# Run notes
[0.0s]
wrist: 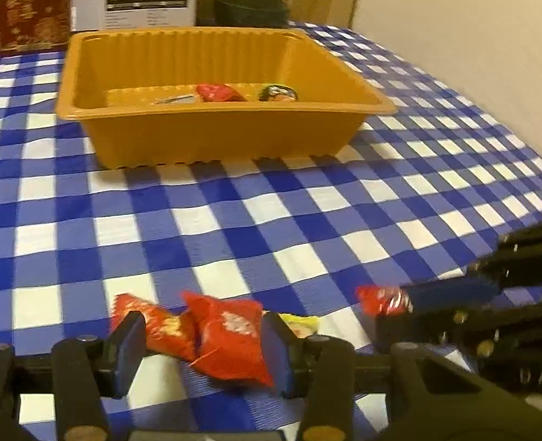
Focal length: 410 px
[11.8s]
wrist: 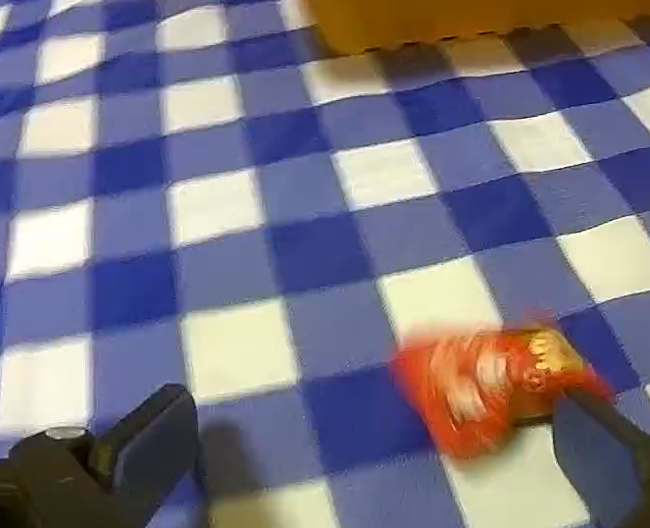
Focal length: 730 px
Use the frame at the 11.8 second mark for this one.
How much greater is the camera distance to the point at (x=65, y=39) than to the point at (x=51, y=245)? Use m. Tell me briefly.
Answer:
Approximately 0.084 meters.
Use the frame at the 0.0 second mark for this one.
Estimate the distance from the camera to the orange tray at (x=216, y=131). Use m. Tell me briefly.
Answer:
0.306 meters or so.
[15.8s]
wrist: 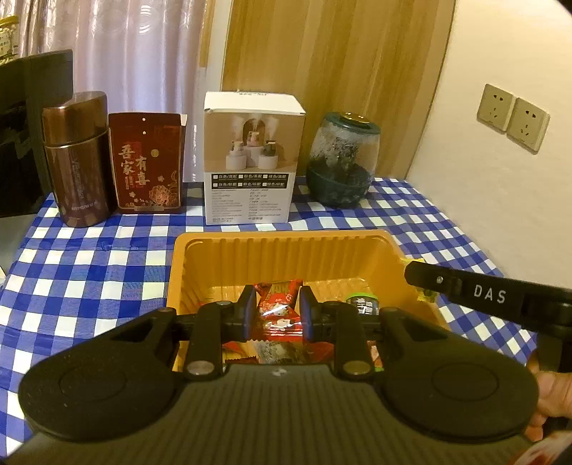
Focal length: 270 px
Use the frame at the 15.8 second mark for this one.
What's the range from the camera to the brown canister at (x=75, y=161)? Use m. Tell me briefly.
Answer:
0.290 meters, roughly.
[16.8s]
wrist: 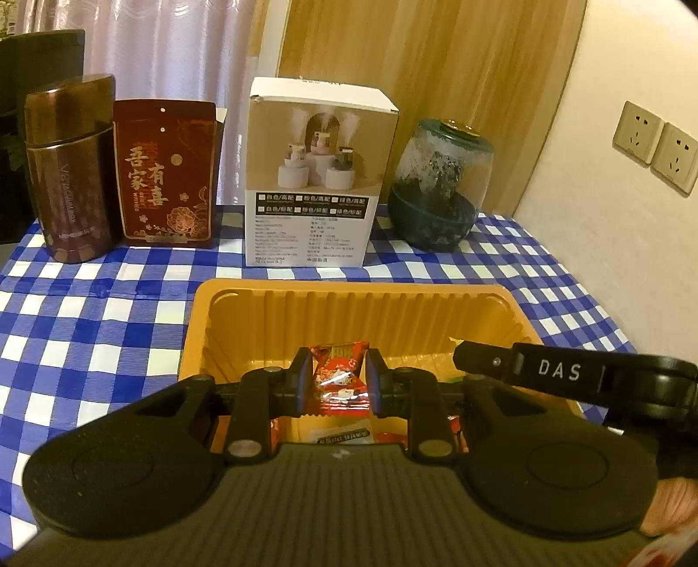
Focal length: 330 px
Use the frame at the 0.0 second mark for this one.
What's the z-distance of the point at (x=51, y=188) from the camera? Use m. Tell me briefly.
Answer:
That's 0.273 meters.
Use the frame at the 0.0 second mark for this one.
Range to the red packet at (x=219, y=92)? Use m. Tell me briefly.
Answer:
The camera is 0.354 meters from the red packet at (x=219, y=92).
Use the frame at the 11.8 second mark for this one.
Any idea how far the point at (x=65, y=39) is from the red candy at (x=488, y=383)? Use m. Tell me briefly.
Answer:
Just about 0.250 meters.
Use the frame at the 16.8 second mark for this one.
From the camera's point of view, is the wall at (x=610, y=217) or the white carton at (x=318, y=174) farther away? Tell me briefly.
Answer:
The wall, by depth.
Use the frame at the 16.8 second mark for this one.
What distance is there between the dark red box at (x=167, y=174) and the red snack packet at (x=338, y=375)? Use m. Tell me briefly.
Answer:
I'd say 0.267 meters.
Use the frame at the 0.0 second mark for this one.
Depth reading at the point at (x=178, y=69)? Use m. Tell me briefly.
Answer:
Approximately 0.433 meters.
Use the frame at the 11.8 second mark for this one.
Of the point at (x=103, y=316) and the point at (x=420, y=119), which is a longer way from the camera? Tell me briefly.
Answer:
The farther one is the point at (x=420, y=119).
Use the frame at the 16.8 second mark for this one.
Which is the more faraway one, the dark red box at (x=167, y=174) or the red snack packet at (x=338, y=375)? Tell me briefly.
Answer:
Farther: the dark red box
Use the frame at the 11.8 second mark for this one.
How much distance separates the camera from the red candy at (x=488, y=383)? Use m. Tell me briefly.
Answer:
Approximately 0.161 meters.
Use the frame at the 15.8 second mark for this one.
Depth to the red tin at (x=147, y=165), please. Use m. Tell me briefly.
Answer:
I'd say 0.350 meters.
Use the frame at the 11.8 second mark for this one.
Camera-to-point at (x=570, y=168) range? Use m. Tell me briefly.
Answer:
Estimated at 0.229 meters.
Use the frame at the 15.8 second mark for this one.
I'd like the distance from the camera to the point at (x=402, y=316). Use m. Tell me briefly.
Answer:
About 0.086 meters.
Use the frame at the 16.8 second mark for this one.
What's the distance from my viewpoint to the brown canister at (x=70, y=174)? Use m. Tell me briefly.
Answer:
Around 0.230 meters.
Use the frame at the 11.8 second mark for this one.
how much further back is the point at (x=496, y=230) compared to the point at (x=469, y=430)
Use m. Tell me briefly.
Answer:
That's about 0.054 meters.
